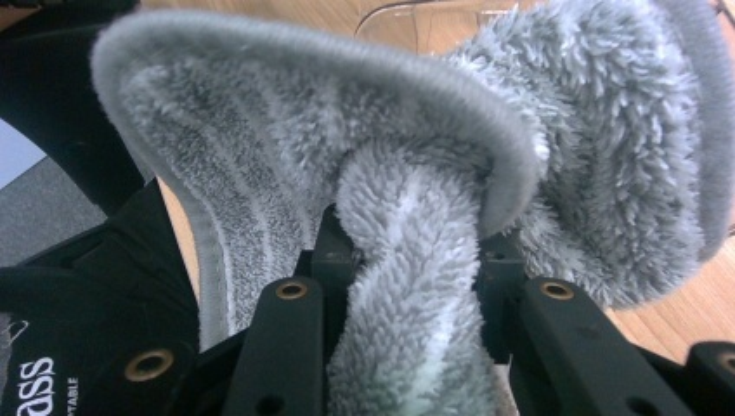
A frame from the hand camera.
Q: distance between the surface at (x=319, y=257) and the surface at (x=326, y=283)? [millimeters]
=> 6 millimeters
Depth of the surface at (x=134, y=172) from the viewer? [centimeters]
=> 42.2 centimeters
